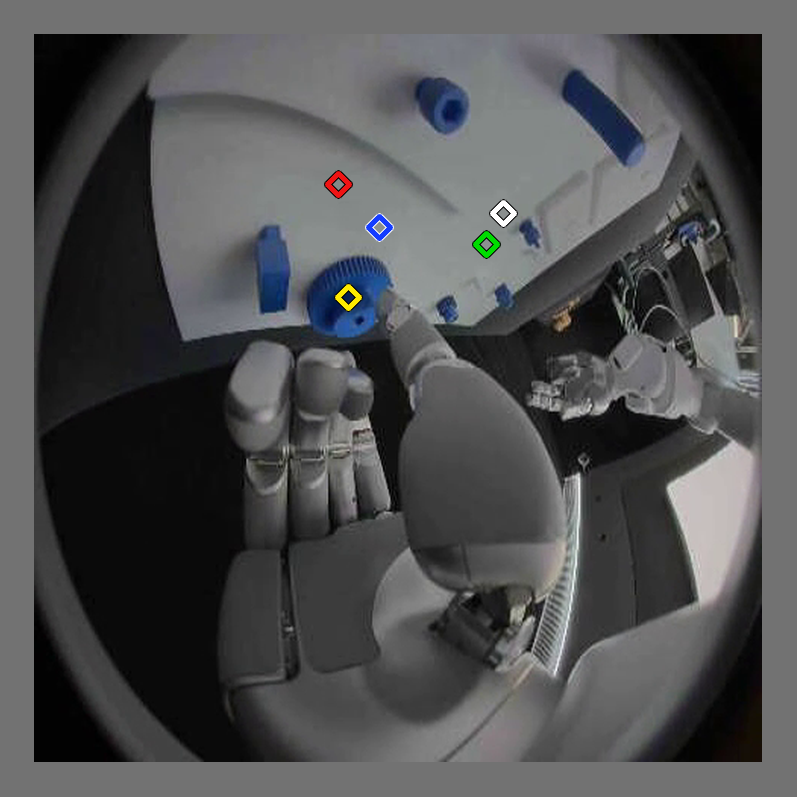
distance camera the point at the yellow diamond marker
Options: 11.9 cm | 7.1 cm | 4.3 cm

11.9 cm

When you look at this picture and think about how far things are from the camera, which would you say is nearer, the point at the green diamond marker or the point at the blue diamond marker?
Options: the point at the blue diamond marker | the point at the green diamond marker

the point at the blue diamond marker

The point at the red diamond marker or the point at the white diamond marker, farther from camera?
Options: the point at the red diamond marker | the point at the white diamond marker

the point at the white diamond marker

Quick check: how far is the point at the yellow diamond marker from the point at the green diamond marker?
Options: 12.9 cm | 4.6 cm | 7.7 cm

12.9 cm

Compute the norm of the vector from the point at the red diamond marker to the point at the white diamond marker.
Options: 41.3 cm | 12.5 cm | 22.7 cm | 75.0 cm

12.5 cm

